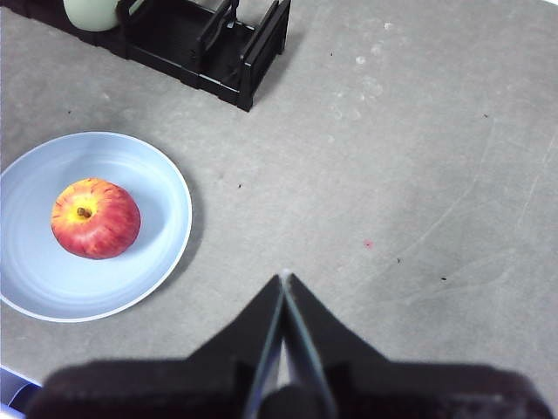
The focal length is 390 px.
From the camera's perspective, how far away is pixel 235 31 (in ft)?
1.709

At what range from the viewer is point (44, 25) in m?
0.506

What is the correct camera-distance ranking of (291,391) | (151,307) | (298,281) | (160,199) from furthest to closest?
(160,199) > (151,307) > (298,281) > (291,391)

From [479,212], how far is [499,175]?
65mm

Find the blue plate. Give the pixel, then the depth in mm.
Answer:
(149, 187), 436 mm

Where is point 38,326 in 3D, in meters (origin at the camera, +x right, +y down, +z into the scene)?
(-0.229, 0.109, 0.366)

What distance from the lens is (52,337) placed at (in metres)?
0.363

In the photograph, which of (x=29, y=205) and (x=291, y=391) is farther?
(x=29, y=205)

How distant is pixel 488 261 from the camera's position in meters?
0.451

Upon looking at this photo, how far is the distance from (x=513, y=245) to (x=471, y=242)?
53 mm

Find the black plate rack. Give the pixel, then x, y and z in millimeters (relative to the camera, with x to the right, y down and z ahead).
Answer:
(219, 52), at (-86, -200, 508)

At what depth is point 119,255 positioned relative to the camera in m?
0.401

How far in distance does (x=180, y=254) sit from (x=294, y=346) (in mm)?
310

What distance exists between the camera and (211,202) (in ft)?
1.440

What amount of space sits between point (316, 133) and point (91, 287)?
30.4cm

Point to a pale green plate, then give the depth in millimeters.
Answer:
(91, 13), 423 millimeters

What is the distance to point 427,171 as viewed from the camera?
489 millimetres

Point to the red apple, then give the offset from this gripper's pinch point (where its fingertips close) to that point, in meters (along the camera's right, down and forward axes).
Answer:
[97,219], offset (-0.162, -0.016, 0.206)

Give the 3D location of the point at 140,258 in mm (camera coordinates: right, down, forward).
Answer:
(-148, 52, 403)

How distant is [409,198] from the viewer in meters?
0.471

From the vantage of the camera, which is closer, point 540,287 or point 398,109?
point 540,287
